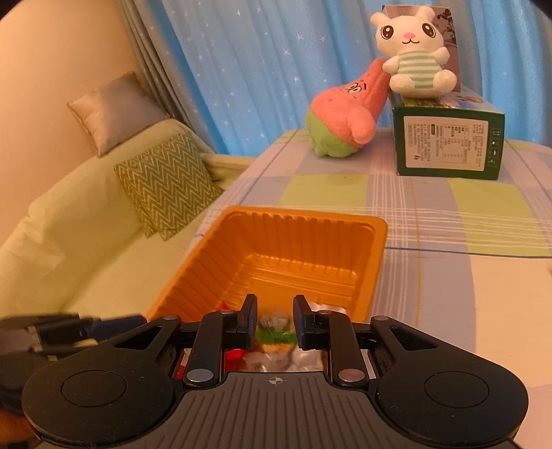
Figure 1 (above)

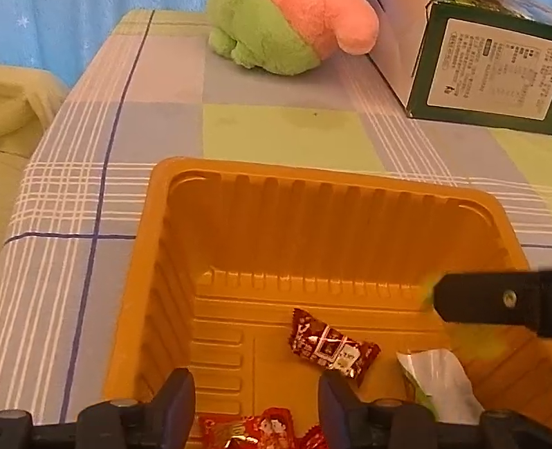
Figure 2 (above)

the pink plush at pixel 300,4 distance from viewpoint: 47.1cm
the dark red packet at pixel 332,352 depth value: 27.2cm
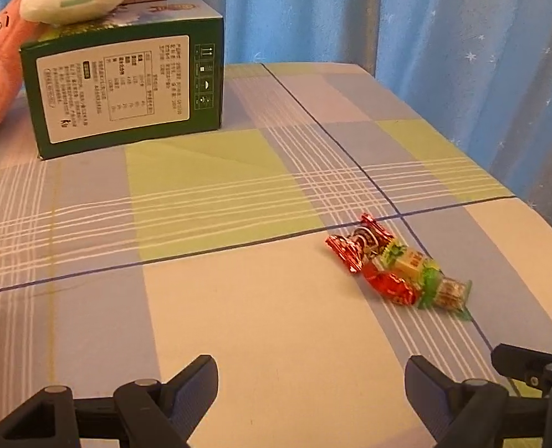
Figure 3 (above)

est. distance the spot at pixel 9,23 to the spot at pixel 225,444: 51.6cm
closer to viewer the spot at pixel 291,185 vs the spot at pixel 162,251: The spot at pixel 162,251
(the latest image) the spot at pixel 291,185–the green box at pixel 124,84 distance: 19.5cm
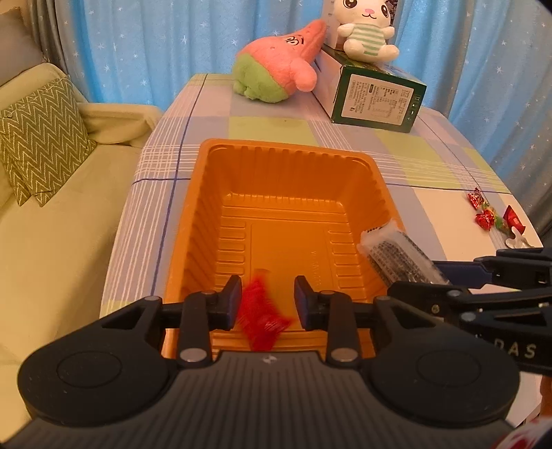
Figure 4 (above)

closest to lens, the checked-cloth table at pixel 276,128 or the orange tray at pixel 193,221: The orange tray
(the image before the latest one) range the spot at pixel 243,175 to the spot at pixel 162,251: 11.7cm
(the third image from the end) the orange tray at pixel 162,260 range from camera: 24.6cm
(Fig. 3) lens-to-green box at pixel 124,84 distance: 37.5cm
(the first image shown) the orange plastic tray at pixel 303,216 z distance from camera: 29.8cm
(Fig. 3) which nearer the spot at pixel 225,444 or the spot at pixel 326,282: The spot at pixel 225,444
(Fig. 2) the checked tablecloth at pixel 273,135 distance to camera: 44.1cm
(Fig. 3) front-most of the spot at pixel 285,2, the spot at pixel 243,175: The spot at pixel 243,175
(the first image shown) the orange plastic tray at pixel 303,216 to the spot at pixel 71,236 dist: 112.6cm
